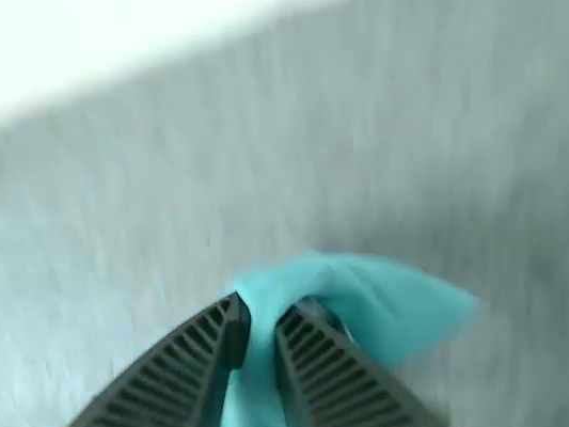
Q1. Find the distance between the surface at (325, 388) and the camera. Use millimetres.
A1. 92 millimetres.

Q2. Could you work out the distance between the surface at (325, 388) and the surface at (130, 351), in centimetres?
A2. 30 centimetres.

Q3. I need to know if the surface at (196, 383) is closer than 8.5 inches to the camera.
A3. Yes.

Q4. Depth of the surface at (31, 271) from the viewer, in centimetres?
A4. 42 centimetres.

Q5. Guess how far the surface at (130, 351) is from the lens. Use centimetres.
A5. 36 centimetres.

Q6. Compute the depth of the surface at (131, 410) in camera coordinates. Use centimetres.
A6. 9 centimetres.

